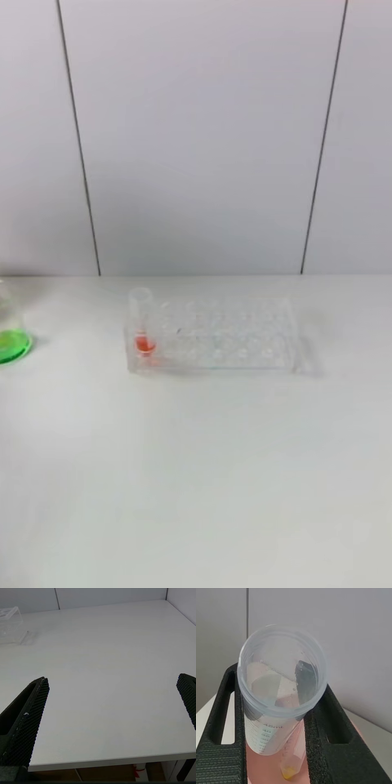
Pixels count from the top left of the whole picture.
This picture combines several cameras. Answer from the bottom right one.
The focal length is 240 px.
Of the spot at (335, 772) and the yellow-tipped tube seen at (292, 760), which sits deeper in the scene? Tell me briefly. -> That would be the yellow-tipped tube seen at (292, 760).
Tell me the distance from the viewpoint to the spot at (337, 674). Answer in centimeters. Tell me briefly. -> Roughly 38.1 cm from the viewpoint.
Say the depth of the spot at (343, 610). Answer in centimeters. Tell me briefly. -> Approximately 30.2 cm.
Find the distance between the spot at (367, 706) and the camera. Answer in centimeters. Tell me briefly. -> Approximately 39.9 cm.
